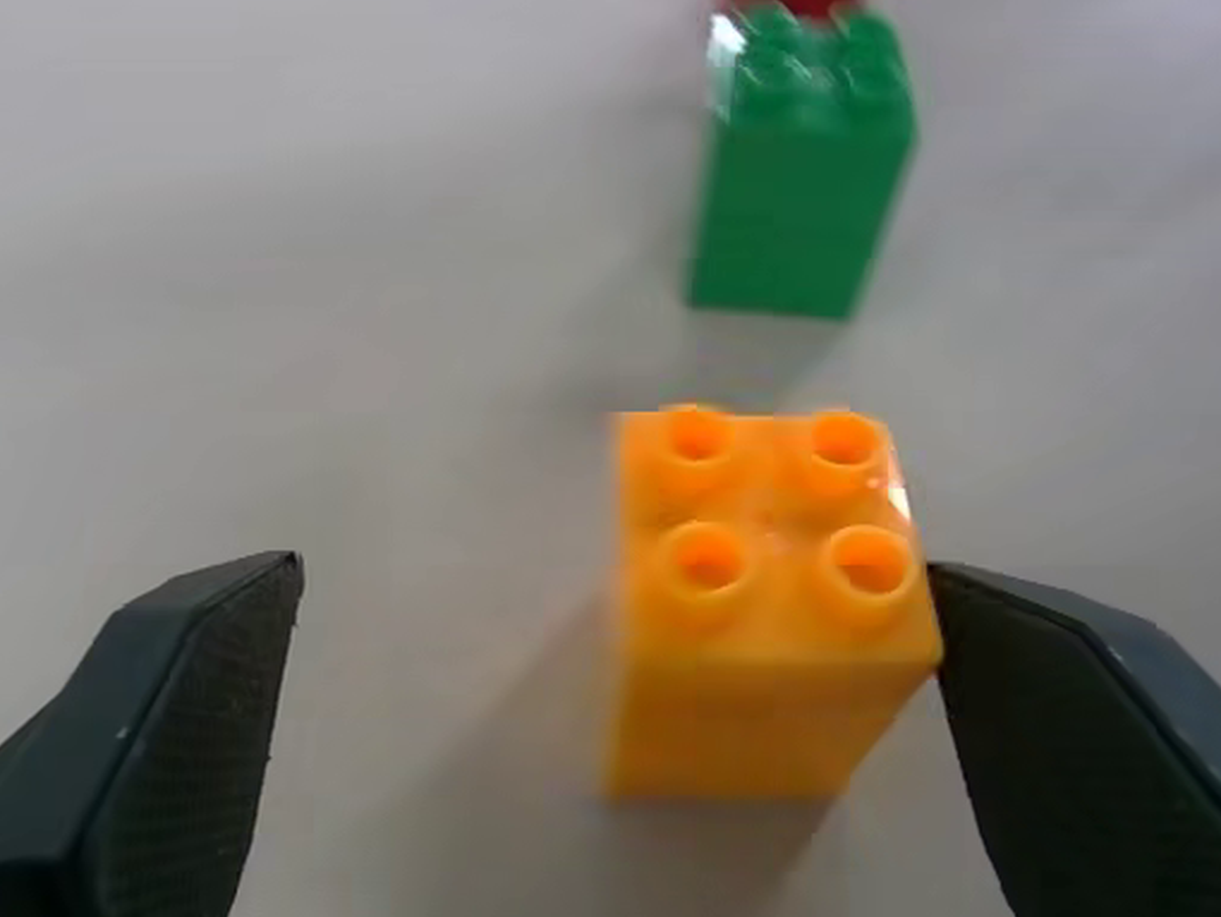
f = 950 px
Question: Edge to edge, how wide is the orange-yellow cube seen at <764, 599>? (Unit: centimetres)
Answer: 3.1 cm.

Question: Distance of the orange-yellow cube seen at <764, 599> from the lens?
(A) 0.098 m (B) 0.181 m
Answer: A

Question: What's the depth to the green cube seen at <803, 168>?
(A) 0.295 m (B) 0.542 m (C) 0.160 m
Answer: C

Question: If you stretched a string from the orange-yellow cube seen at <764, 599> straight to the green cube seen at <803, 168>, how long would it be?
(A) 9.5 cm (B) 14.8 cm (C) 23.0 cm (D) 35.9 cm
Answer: A

